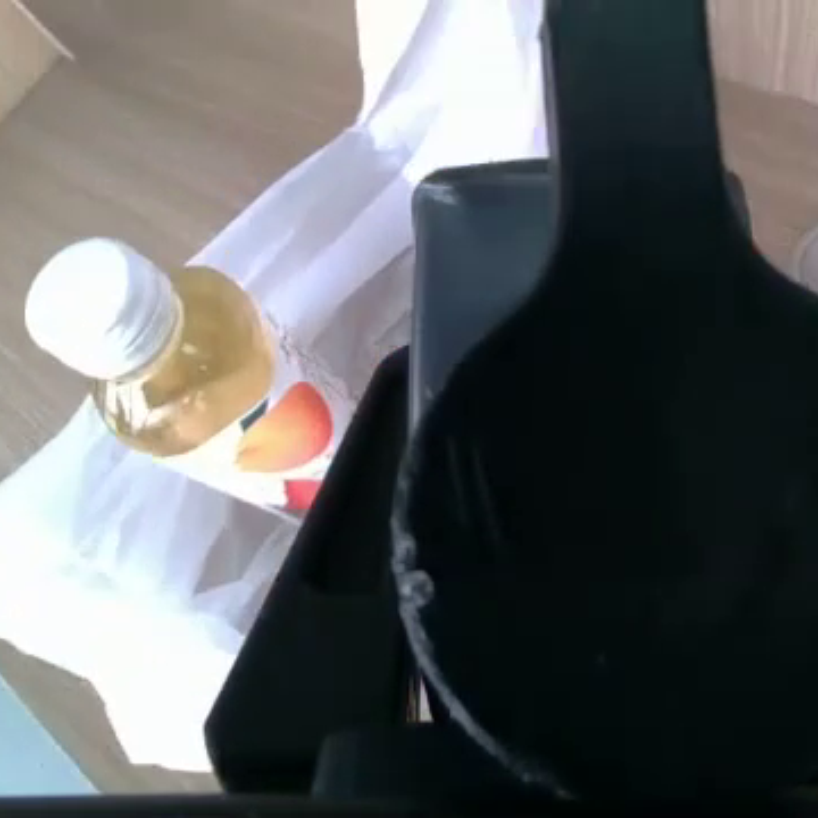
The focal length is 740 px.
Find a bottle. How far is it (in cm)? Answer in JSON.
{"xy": [214, 396], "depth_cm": 25.4}
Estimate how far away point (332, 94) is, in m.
0.49
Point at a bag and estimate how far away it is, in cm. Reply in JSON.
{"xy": [139, 591], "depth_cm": 29.9}
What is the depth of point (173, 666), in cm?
27.2
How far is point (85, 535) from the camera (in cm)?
32.2
